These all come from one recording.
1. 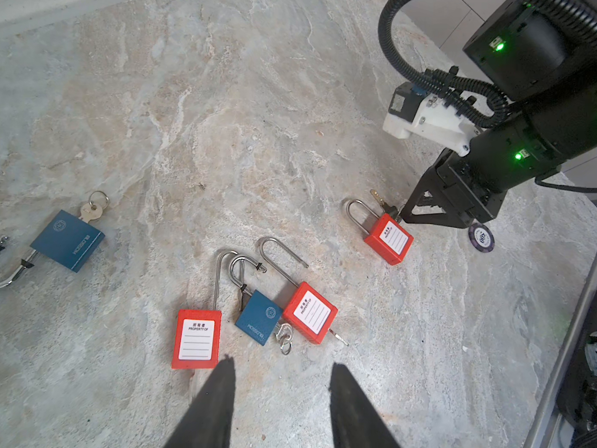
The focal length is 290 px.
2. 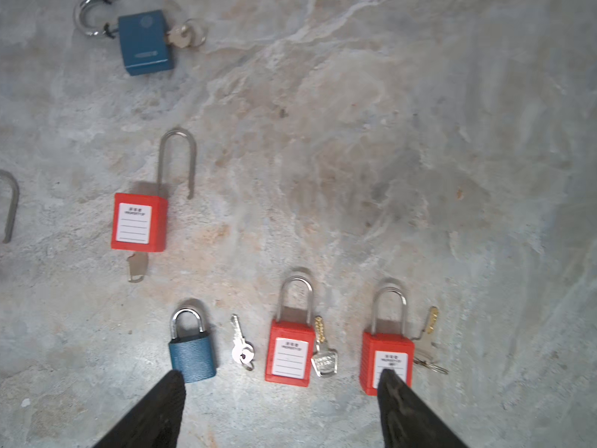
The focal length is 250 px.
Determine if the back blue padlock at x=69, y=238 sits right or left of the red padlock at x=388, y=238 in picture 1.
Left.
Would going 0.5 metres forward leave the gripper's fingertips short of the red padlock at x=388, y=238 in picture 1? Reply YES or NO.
NO.
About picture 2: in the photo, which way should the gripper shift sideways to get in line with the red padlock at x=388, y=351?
Right.
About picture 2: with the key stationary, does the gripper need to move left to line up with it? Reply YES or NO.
NO.
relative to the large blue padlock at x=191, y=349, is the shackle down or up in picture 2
Up.
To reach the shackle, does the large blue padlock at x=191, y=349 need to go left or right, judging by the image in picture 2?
Left.
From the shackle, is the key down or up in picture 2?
Down.
